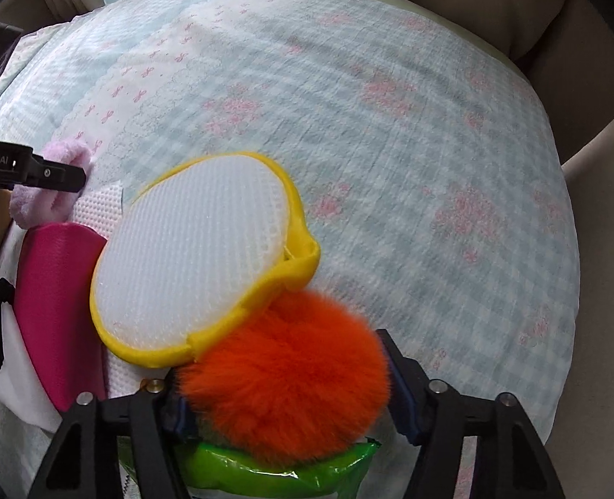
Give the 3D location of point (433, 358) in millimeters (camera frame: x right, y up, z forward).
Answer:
(65, -54, 114)

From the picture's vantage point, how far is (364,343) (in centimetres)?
8.0

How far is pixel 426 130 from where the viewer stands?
15.9 cm

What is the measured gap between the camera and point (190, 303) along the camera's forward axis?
8.0 cm

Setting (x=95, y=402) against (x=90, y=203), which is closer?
(x=95, y=402)

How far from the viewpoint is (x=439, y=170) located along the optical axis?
0.487ft

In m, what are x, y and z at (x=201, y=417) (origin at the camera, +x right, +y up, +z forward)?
(-0.033, -0.053, 0.066)

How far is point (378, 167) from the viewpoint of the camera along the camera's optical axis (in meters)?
0.146

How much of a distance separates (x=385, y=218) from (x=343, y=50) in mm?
174

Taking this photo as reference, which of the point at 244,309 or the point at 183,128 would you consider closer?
the point at 244,309

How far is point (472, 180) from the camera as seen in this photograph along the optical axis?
0.485 ft

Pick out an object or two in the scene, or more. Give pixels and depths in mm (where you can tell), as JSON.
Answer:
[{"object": "white waffle cloth", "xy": [100, 208], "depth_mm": 132}, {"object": "green wipes packet", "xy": [269, 483], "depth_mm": 56}, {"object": "orange pompom", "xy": [290, 379], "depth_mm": 67}, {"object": "yellow-framed mesh puff", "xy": [196, 253]}]

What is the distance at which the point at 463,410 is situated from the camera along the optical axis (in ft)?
0.197

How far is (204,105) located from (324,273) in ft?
0.491

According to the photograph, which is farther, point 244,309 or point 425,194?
point 425,194

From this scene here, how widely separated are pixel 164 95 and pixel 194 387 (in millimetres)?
218

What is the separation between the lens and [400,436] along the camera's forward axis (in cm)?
10.0

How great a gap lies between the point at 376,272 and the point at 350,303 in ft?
0.068
